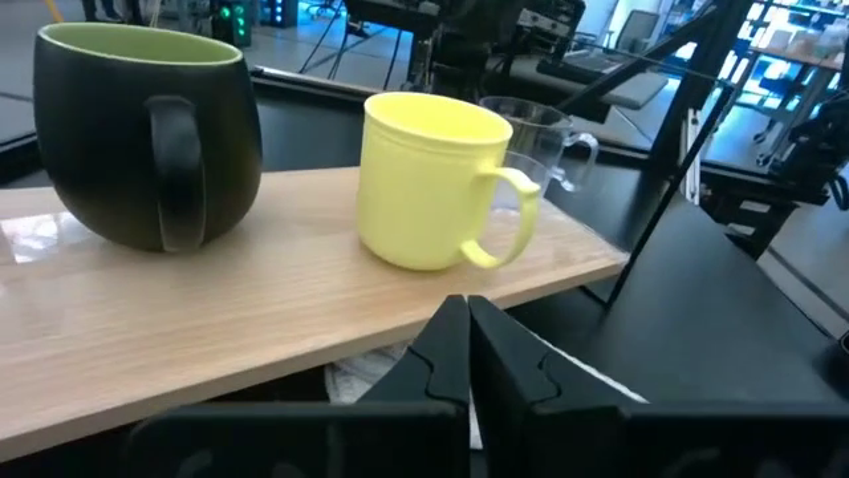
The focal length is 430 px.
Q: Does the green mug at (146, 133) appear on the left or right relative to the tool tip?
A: Left.
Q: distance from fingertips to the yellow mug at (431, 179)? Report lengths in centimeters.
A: 14 centimeters.
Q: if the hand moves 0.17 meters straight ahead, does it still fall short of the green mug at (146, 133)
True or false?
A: False.
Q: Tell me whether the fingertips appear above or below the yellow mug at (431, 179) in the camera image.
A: Below.
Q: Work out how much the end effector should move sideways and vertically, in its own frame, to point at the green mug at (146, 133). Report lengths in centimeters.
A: 14 centimeters left, 4 centimeters up.
